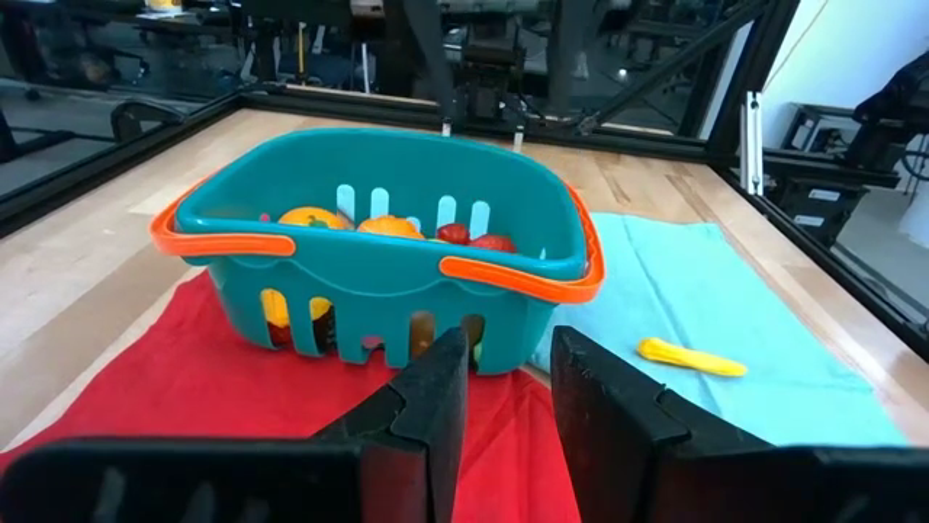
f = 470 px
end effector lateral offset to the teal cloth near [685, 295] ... right by 172 millimeters
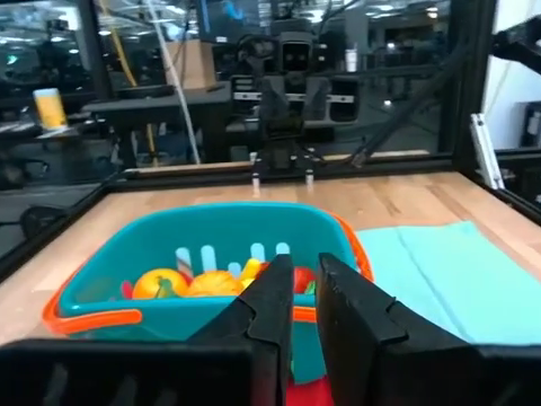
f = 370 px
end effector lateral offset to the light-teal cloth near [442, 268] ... right by 186 millimeters
